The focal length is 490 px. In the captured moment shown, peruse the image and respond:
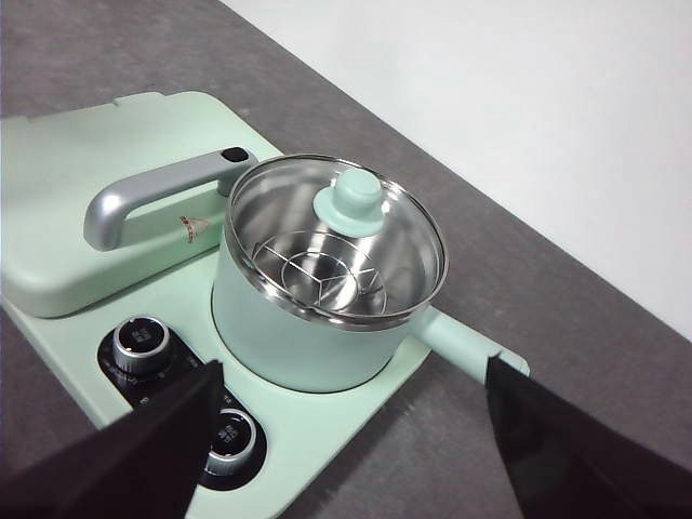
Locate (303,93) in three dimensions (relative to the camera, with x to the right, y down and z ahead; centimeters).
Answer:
(-7.9, -25.3, 75.0)

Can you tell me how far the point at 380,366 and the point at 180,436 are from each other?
0.891ft

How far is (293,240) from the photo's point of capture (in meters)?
0.390

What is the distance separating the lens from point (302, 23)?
80.5 cm

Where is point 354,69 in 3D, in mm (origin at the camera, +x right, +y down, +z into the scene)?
(-1, -300, 780)

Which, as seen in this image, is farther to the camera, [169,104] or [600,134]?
[600,134]

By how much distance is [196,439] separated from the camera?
0.104 m

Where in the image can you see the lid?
[341, 234]

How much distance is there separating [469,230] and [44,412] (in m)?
0.495

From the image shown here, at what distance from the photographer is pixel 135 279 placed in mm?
350

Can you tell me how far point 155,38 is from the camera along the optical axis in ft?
2.359

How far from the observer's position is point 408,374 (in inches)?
15.12

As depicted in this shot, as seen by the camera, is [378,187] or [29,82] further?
[29,82]

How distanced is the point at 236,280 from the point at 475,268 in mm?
359

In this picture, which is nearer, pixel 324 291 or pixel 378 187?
pixel 378 187

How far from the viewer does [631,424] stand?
0.496 meters

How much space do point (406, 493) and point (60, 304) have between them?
279 mm

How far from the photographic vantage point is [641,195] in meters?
0.602
